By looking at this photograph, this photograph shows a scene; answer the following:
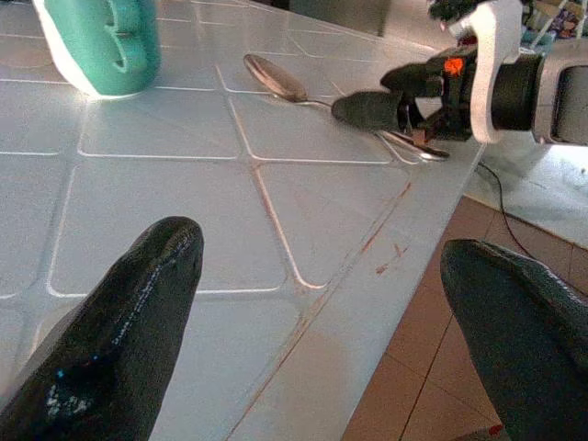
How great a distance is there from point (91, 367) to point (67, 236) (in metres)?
0.153

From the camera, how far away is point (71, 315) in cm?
6.4

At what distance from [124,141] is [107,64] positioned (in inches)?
2.49

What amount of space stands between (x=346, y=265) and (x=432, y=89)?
0.447 feet

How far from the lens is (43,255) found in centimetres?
17.3

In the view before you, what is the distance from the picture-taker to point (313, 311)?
16.7 cm

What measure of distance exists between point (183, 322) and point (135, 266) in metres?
0.022

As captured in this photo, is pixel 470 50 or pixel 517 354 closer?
pixel 517 354

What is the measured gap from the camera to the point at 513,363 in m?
0.073

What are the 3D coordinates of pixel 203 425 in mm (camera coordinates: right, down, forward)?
(-32, 71, 127)

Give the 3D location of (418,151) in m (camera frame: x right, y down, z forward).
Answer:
(0.093, -0.052, 0.286)

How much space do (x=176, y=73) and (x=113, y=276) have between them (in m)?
0.321

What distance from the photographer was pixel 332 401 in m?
0.138

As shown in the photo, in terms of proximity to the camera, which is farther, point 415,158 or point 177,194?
point 415,158

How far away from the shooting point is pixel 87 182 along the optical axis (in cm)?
21.6

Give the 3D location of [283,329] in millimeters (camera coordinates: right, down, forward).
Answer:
(-6, 47, 159)

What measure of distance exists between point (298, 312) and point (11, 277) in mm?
128

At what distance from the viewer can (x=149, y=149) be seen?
248mm

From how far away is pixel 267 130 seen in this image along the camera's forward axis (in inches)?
11.17

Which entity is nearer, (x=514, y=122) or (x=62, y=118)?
(x=514, y=122)

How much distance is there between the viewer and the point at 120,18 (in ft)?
0.799

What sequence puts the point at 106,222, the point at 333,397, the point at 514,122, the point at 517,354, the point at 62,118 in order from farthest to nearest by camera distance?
the point at 62,118, the point at 514,122, the point at 106,222, the point at 333,397, the point at 517,354

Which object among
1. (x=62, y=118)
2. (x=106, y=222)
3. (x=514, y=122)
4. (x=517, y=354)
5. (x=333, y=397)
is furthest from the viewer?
(x=62, y=118)
